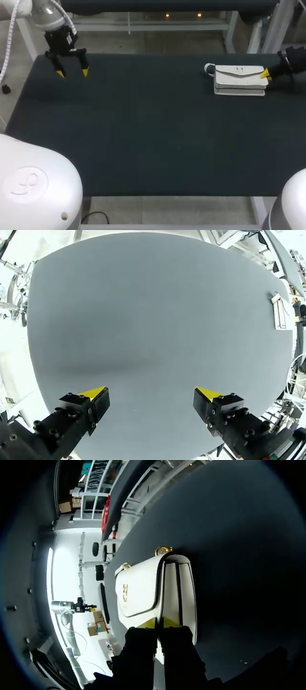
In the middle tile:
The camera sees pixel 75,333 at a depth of 20.4 cm.
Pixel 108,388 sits 22.4 cm from the camera.
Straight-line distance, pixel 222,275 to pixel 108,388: 38.6 cm.
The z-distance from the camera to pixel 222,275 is 25.5 cm.
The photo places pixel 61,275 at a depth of 18.4 cm.
